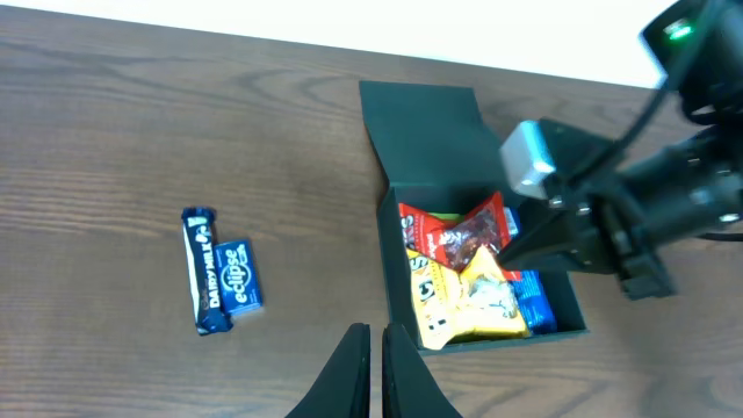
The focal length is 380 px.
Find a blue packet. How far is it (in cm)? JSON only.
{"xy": [240, 297], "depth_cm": 40.1}
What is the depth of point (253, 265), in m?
0.443
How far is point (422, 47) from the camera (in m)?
0.652
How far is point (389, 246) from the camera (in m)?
0.451
